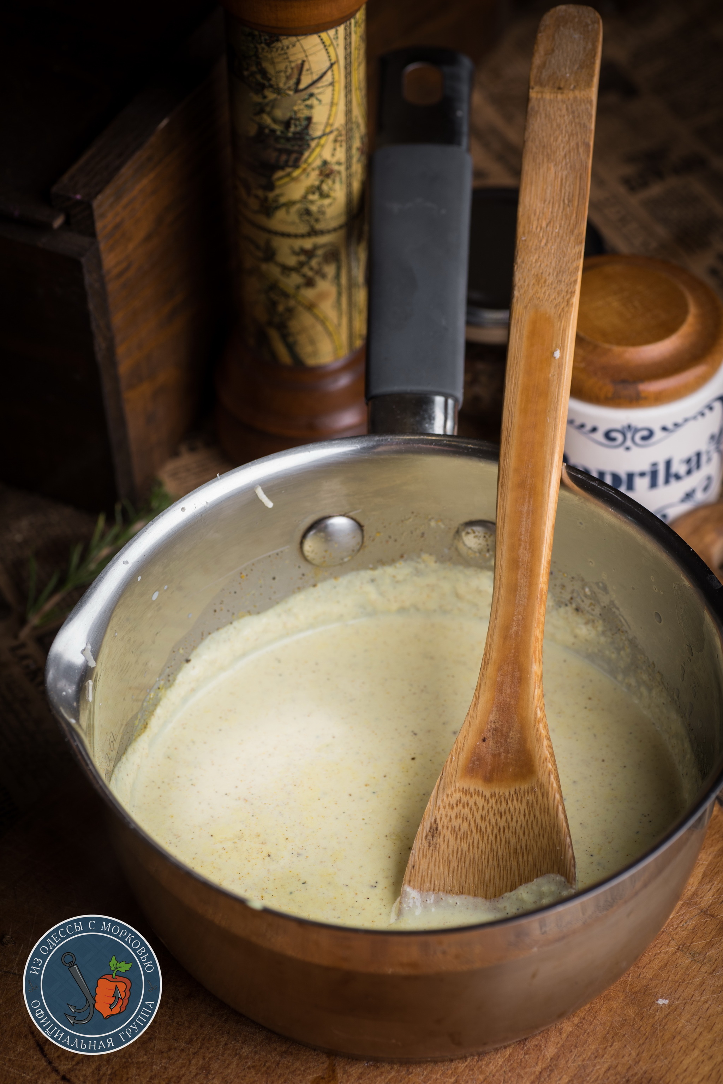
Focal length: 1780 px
How far from the camera would you say the rosemary sprig is (inches)? Just the number.
=> 25.5
Between the wooden grinder base and point x=248, y=548, which is at greater depth?
=> wooden grinder base
What distance separates the wooden spatula from the camera (inches)? Just the number.
=> 20.1
Point x=77, y=498 and point x=126, y=763: which of them is farther from the lens?
=> point x=77, y=498
Say the depth of point x=57, y=379. Measure in inches. Just the number.
=> 24.6
